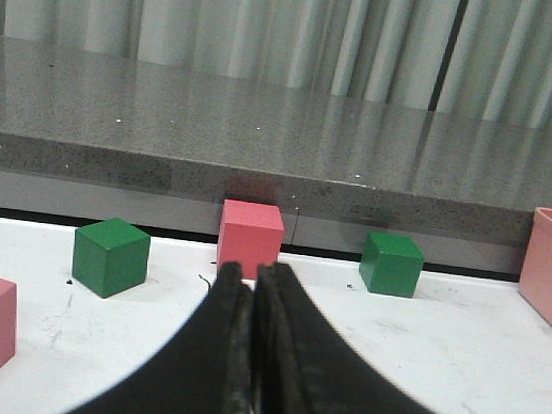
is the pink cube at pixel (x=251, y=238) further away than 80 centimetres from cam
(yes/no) no
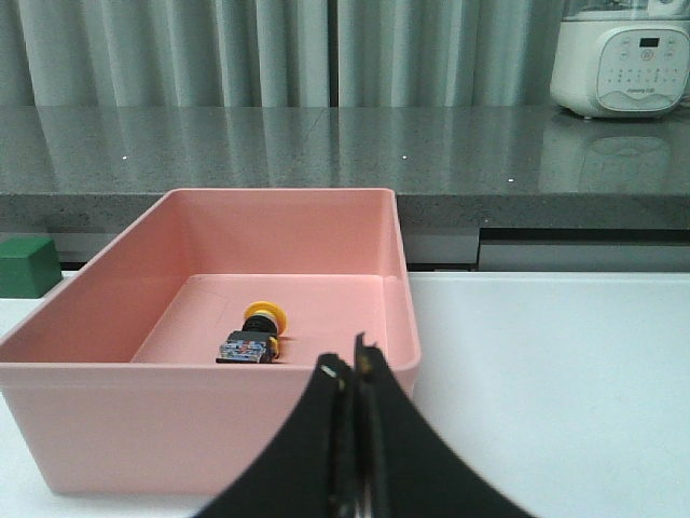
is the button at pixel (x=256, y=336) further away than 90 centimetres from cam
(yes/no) no
